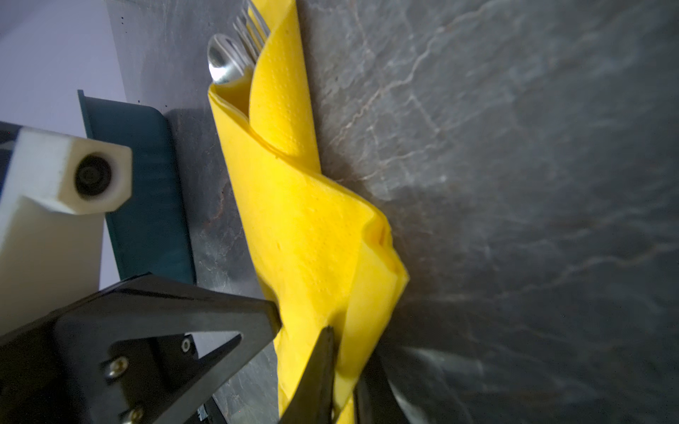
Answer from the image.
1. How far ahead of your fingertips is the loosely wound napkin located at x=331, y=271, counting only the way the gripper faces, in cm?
roughly 0.6 centimeters
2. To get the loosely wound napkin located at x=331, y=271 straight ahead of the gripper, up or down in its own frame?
up
